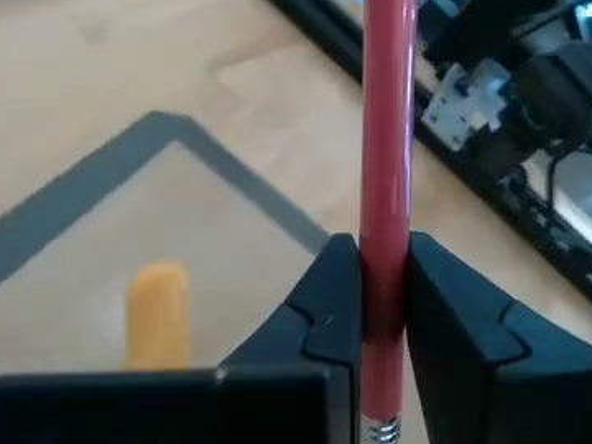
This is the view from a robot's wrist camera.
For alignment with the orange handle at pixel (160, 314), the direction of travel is left.
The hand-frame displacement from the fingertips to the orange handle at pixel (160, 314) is 56 mm to the left, 35 mm down and 27 mm forward.
